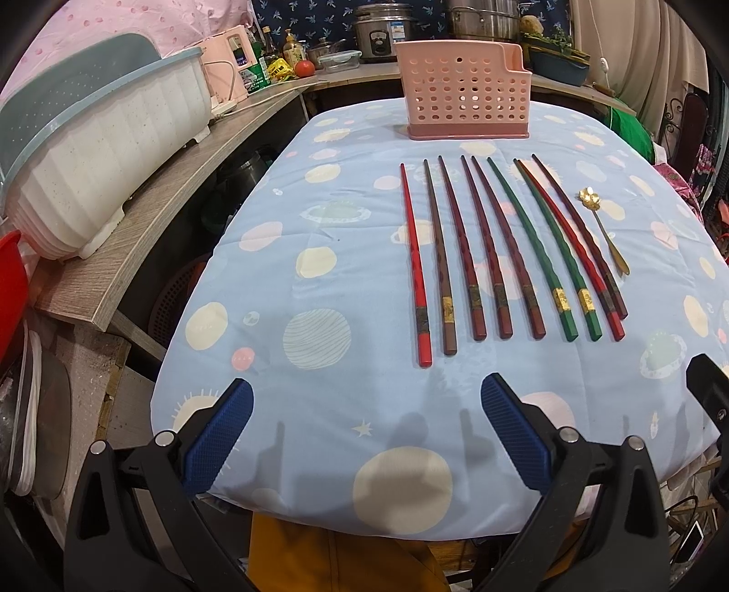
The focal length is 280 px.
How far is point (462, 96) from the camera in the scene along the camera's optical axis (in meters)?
0.282

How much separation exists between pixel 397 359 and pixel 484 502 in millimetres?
100

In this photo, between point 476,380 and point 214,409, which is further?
point 476,380

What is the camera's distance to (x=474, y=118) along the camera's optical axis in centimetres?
30.5

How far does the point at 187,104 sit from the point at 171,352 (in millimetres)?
386

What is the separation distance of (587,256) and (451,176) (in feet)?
0.532

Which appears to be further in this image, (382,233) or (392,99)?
(392,99)

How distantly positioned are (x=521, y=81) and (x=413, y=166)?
8.27 inches

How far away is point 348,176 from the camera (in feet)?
0.995

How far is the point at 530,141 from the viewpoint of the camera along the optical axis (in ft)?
0.993

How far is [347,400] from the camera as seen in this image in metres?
0.155

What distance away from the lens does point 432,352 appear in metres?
0.163

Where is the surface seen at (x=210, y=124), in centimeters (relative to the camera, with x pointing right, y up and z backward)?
(-33.1, 36.7, -45.0)

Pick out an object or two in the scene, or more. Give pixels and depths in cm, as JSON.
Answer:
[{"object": "pink basket", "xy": [460, 98], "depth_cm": 28.6}]

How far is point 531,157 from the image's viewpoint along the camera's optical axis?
0.910 feet

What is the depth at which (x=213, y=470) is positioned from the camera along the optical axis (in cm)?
6.9

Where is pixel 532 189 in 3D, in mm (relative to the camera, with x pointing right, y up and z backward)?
(172, 109, -235)

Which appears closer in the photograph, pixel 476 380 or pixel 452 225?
pixel 476 380
